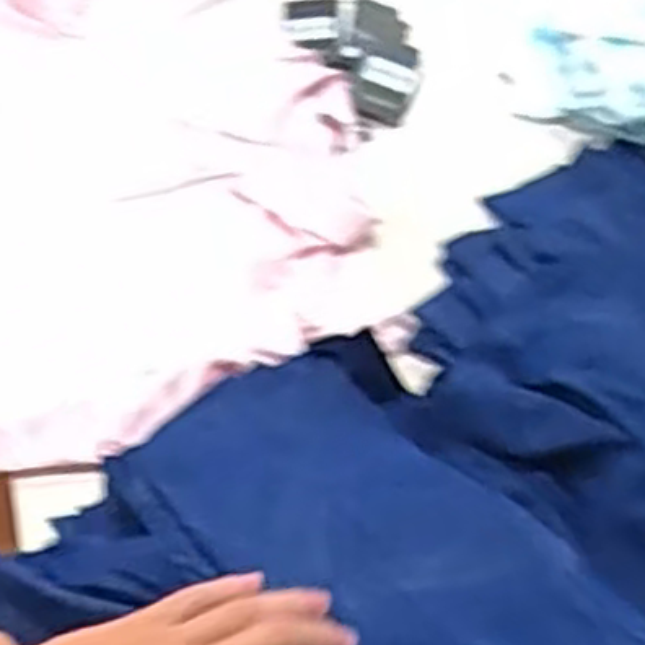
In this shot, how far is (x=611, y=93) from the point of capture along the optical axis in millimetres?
970

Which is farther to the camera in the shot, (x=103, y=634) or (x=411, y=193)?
(x=411, y=193)

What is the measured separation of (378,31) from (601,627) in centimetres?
60.3

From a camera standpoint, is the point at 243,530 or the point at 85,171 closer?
the point at 243,530

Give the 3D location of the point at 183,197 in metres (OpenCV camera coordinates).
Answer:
(-0.109, -0.097, 0.888)

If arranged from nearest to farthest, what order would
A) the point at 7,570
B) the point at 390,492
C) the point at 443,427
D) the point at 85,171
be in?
the point at 7,570 < the point at 390,492 < the point at 443,427 < the point at 85,171

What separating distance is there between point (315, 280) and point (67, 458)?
0.23m

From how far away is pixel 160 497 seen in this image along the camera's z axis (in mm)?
656

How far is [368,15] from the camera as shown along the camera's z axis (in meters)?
1.05

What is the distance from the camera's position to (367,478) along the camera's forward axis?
0.70 meters

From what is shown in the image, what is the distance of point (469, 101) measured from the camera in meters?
1.00

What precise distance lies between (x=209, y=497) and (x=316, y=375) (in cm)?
13.6

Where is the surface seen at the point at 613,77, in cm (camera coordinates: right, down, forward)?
(24.1, -20.5, 97.2)

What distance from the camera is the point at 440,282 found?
88.2 centimetres

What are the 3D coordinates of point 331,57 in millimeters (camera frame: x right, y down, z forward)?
(8, -233, 1002)

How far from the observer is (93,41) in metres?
0.97

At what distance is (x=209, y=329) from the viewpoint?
802 millimetres

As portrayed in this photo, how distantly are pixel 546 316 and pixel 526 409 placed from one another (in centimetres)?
8.3

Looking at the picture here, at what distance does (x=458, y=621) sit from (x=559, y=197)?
14.91 inches

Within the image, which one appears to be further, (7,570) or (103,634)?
(7,570)

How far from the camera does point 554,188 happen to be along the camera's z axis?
0.92 metres

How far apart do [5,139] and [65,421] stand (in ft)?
0.91

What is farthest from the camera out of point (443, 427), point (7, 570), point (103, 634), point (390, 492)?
point (443, 427)
